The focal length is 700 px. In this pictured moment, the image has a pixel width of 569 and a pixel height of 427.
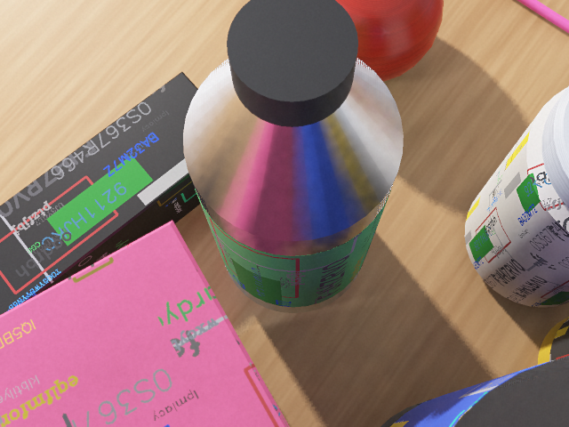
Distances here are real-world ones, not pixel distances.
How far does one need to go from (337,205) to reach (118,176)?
12.8cm

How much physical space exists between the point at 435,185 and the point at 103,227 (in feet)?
0.493

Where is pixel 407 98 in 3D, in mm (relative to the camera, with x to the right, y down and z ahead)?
(60, -56, 338)

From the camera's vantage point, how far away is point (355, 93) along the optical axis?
0.180 metres

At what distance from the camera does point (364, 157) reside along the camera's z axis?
188 millimetres

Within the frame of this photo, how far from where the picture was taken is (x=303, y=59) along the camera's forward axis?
15.7cm

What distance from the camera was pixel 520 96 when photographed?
33.8cm

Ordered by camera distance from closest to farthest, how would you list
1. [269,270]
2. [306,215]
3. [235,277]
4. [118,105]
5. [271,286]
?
1. [306,215]
2. [269,270]
3. [271,286]
4. [235,277]
5. [118,105]

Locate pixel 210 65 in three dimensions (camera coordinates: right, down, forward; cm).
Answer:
(-3.7, -7.3, 34.5)

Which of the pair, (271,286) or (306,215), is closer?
(306,215)

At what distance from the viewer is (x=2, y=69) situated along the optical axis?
0.346 m

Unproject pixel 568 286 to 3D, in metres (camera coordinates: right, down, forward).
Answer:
(0.106, 0.027, 0.262)

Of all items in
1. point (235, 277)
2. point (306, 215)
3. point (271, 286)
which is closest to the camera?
point (306, 215)

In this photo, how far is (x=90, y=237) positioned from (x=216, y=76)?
11.1cm

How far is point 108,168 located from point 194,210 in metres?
0.048

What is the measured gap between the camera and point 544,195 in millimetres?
222

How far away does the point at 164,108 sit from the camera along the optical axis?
0.976ft

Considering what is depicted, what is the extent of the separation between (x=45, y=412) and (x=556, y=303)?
225mm

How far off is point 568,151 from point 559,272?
6.0 cm

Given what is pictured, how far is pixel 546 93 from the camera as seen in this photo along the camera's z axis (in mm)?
338

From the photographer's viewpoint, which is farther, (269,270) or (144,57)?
(144,57)

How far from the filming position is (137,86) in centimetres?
34.2

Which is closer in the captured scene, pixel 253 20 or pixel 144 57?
pixel 253 20
